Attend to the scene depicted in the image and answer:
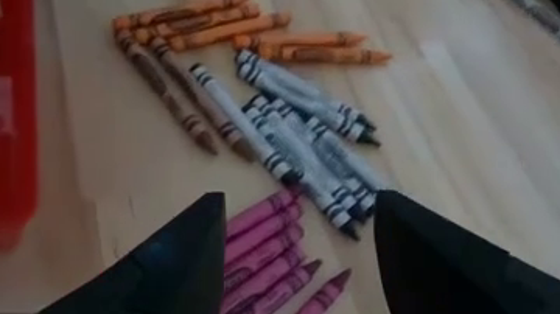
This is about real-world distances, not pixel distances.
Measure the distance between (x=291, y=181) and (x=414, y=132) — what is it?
0.298 feet

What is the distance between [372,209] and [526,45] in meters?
0.211

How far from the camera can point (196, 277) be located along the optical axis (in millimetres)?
76

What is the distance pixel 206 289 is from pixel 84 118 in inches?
7.47

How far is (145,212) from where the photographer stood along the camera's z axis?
0.234m

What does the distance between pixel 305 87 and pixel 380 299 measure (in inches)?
4.72

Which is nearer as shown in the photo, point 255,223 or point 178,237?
point 178,237

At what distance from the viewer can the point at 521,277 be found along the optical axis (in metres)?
0.070

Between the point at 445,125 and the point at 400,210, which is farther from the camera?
the point at 445,125

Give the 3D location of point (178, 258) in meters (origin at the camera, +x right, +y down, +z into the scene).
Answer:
(-0.015, 0.015, 0.074)

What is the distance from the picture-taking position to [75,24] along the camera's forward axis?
0.904ft

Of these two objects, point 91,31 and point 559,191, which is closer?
point 91,31

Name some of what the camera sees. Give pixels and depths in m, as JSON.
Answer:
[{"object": "orange crayons", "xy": [217, 22], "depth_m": 0.300}, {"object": "magenta crayons", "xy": [273, 265], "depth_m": 0.237}, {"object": "grey-silver crayons", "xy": [294, 140], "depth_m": 0.270}]

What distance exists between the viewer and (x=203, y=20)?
296 mm

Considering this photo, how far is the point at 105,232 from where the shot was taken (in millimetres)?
224

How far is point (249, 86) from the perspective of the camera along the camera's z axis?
28.8 cm

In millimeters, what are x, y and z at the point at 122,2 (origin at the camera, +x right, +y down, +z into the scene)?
(-95, -93, 293)

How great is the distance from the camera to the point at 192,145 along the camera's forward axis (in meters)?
0.258
